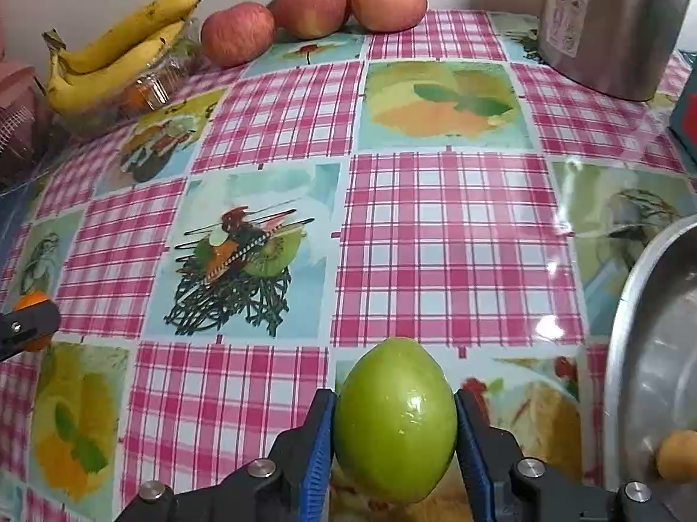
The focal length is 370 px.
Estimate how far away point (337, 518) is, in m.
0.141
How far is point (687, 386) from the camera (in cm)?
14.4
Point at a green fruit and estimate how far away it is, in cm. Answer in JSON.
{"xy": [396, 427], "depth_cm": 9.0}
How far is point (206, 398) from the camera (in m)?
0.167
